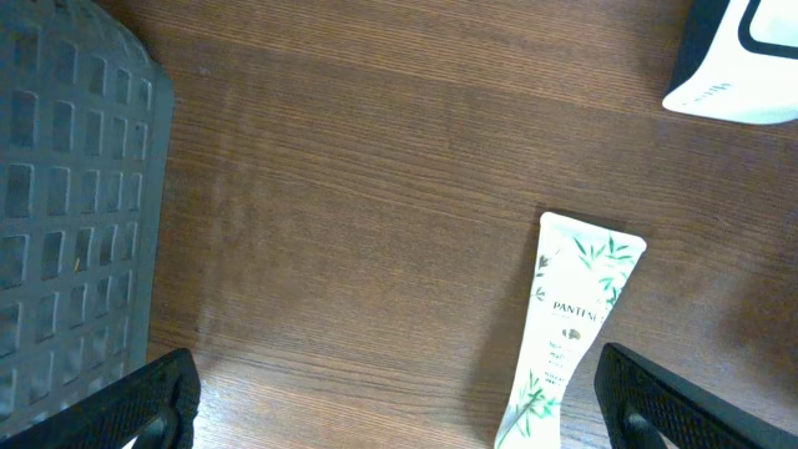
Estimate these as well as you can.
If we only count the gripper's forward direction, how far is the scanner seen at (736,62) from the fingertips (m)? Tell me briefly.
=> Close to 0.196 m.
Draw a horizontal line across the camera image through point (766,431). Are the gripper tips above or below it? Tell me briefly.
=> The gripper tips appear above point (766,431) in the camera image.
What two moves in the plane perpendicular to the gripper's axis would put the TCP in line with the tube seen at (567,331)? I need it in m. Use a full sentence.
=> The gripper should go 0.121 m to the right and 0.123 m down.
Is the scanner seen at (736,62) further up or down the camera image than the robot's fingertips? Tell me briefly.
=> In the camera image, the scanner seen at (736,62) appears further up.
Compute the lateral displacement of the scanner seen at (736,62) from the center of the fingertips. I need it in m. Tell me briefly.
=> That's 0.207 m to the right.
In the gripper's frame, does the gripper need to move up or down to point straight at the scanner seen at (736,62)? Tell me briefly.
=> It's up in the gripper's frame.
